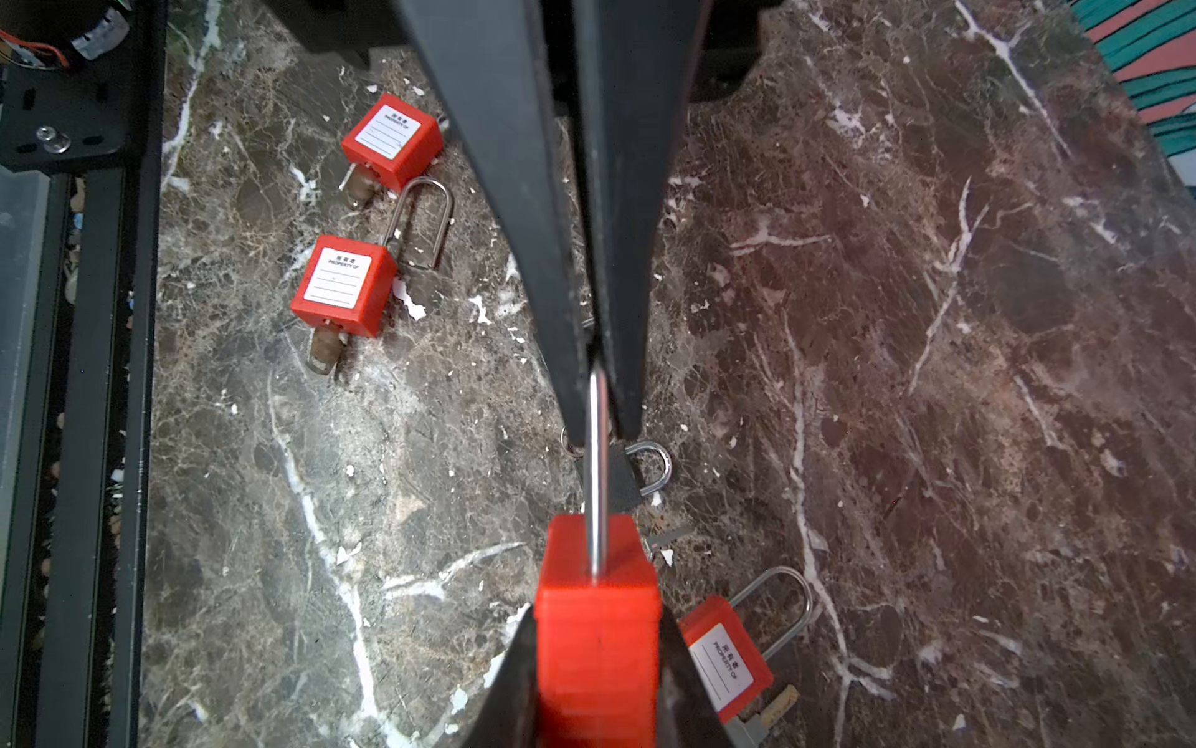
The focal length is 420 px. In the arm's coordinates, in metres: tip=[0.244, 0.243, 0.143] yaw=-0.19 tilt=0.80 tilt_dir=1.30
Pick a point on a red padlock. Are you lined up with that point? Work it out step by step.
Red padlock: pixel (598, 634)
Spot straight below the gripper: (588, 626)
Error right in the image ≈ -0.001 m
Error up in the image ≈ 0.004 m
Image right, in the arm's axes = (cos(yaw), sin(yaw)) = (cos(-0.19), sin(-0.19)) = (0.982, -0.189)
Image up, in the arm's axes = (-sin(yaw), cos(yaw)) = (0.189, 0.982)
Move = error right · image right + error up · image up = -0.001 · (0.982, -0.189) + 0.004 · (0.189, 0.982) = (0.000, 0.004) m
New position = tip + move = (0.244, 0.243) + (0.000, 0.004) = (0.244, 0.247) m
Distance to move = √(0.000² + 0.004²) = 0.004 m
Lined up (within 0.02 m)? 0.004 < 0.02, so yes
